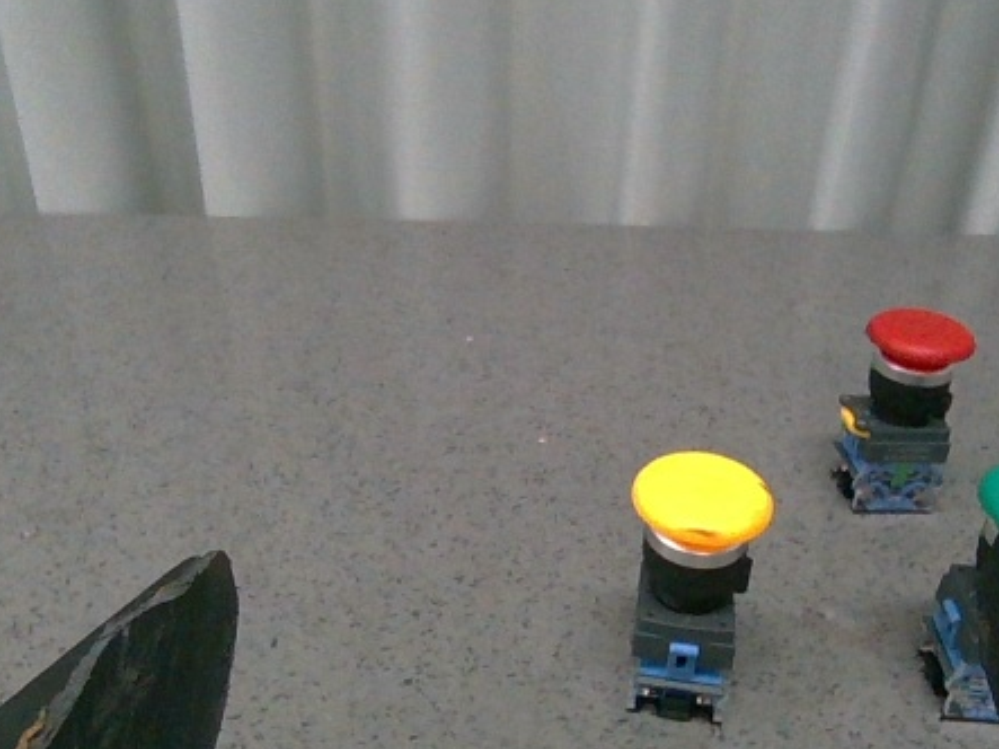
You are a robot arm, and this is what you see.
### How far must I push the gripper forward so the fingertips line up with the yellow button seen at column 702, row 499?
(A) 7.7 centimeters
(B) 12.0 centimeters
(B) 12.0 centimeters

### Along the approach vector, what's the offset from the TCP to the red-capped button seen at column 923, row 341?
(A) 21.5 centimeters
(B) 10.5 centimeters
(A) 21.5 centimeters

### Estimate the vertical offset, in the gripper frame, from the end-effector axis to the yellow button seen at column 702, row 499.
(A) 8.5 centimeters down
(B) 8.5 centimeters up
(A) 8.5 centimeters down

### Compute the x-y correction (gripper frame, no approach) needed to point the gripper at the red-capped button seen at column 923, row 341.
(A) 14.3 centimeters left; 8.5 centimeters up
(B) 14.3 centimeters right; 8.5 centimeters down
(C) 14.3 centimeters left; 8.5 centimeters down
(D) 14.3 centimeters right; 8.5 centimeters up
(B) 14.3 centimeters right; 8.5 centimeters down

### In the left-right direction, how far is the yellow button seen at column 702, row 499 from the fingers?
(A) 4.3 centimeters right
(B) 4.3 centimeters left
(A) 4.3 centimeters right

